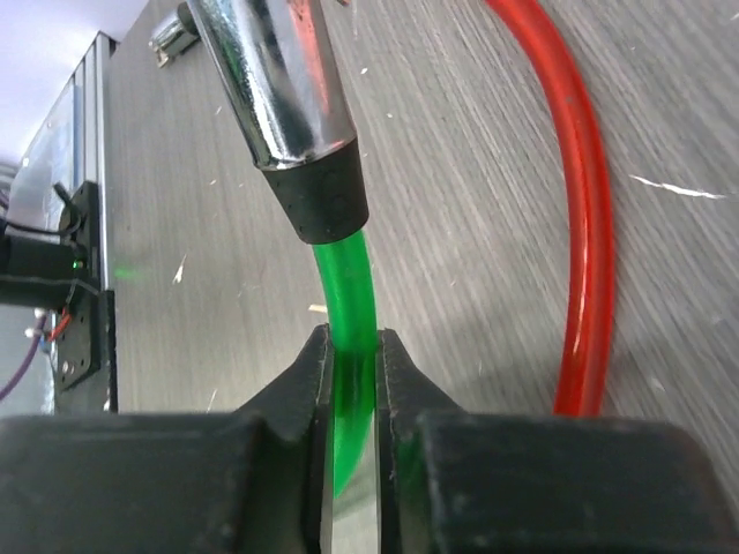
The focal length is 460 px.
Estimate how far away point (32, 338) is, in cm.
47.2
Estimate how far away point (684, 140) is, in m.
0.140
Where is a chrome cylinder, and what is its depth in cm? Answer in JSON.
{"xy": [268, 45], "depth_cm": 7.8}
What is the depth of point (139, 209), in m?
0.383
